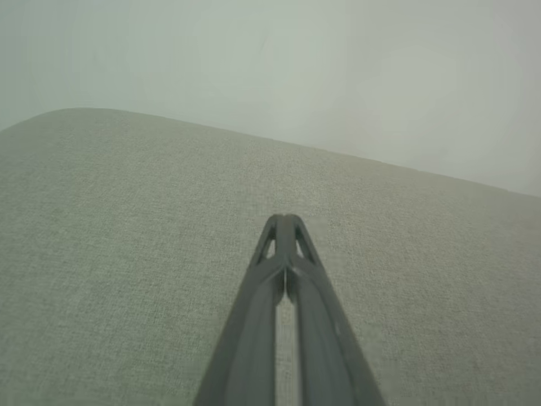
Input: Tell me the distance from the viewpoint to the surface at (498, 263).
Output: 26.8 cm.
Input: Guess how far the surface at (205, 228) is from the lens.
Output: Somewhere near 23.7 cm.
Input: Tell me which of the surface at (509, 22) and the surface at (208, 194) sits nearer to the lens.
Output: The closer one is the surface at (208, 194).
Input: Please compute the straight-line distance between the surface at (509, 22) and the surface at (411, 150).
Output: Best guess: 29.0 cm.
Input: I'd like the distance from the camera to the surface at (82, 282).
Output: That's 18.1 cm.
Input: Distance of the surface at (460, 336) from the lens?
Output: About 19.4 cm.
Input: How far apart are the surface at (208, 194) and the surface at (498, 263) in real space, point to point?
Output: Straight line: 30.6 cm.
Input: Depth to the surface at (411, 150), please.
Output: The camera is 64.7 cm from the surface at (411, 150).
